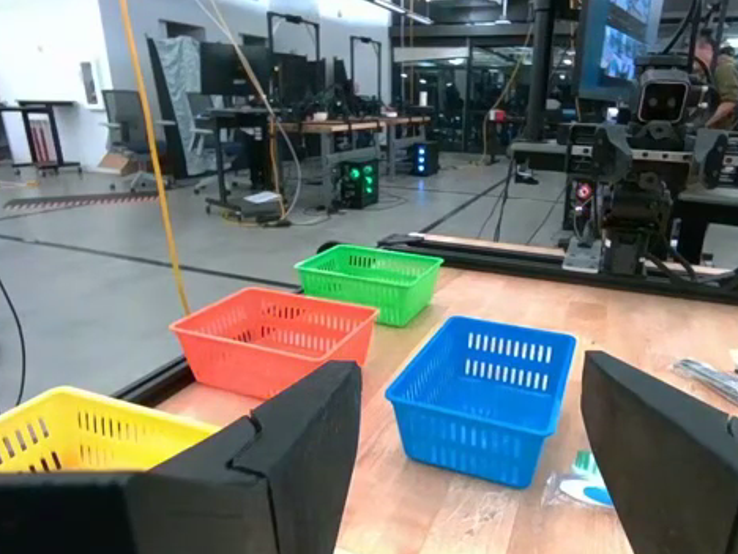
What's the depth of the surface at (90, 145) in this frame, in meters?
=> 5.65 m.
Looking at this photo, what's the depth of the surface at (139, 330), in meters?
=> 2.54 m.
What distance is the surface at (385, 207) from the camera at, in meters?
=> 4.96 m.
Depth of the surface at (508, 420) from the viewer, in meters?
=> 0.40 m.
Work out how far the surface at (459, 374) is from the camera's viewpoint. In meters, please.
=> 0.46 m.
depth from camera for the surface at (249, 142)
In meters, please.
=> 4.81 m.
